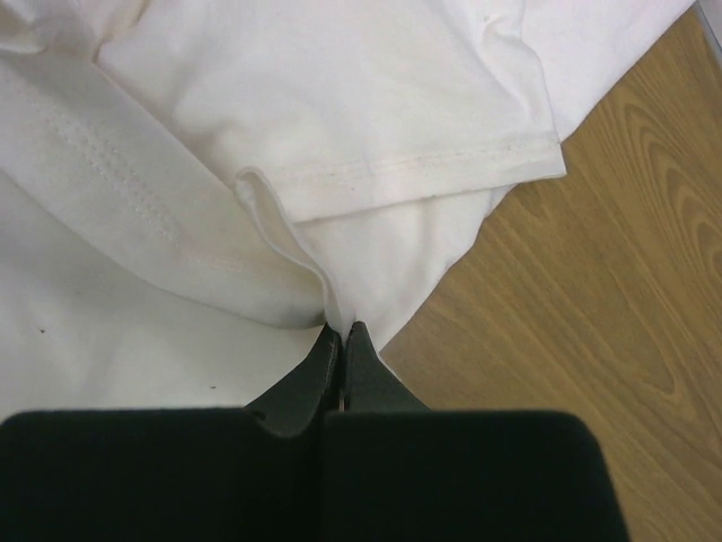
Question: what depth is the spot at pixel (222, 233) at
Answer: 0.164 metres

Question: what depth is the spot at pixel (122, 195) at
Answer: 0.152 metres

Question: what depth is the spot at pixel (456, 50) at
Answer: 0.200 metres

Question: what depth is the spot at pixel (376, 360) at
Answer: 0.108 metres

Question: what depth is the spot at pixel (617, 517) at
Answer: 0.030 metres

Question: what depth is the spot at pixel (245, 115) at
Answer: 0.175 metres

